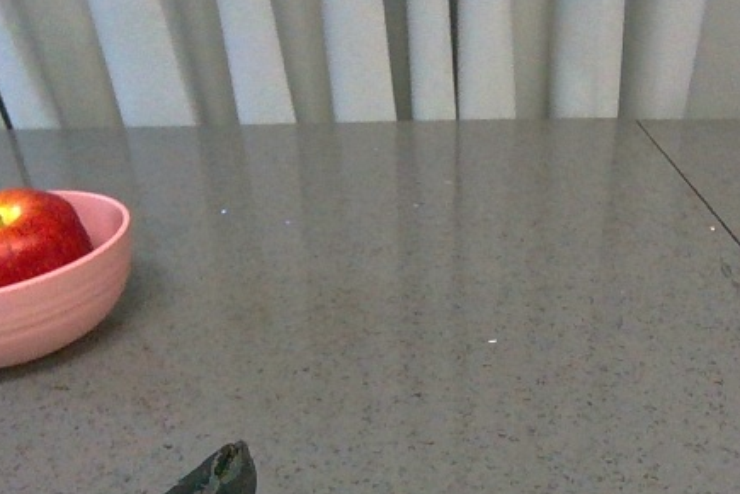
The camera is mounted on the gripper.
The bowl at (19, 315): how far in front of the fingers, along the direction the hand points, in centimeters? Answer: 16.7
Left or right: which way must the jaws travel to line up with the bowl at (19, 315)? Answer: left
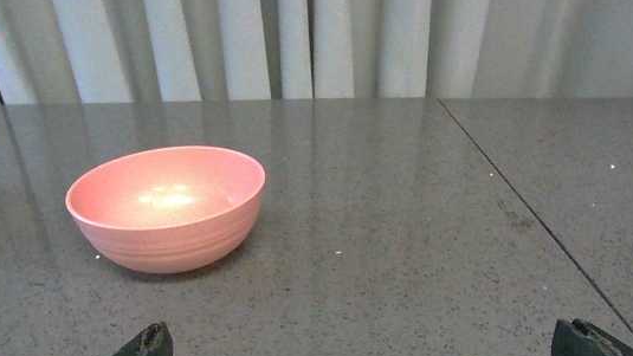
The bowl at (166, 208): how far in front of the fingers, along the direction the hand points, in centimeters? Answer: 26.9
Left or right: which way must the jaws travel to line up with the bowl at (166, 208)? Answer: left
